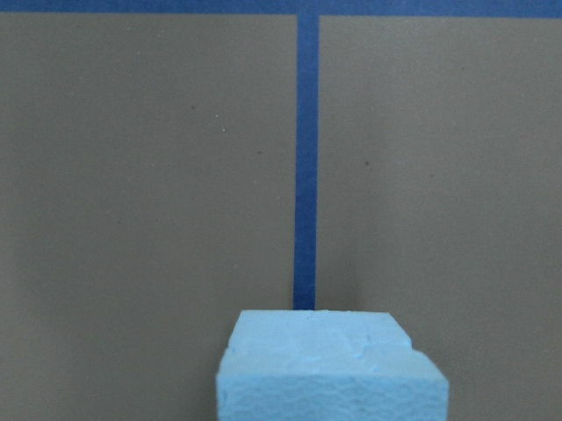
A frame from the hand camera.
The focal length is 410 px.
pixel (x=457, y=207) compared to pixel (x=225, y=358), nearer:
Pixel (x=225, y=358).
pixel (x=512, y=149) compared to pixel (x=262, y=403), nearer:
Pixel (x=262, y=403).
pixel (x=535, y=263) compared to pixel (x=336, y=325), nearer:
Pixel (x=336, y=325).
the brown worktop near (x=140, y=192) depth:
184 mm.
